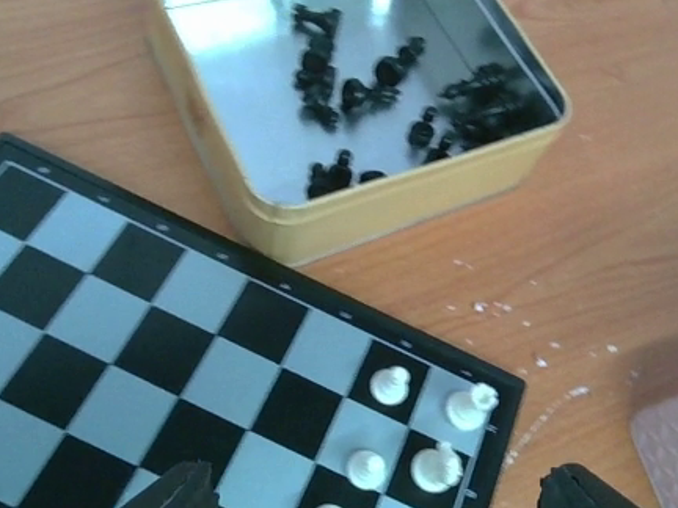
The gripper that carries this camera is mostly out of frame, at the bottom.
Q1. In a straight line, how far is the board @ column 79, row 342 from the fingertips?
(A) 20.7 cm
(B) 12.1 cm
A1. A

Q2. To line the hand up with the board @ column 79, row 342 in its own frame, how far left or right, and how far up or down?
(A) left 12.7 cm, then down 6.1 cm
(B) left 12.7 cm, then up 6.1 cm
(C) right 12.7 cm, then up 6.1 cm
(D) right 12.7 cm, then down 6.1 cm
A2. A

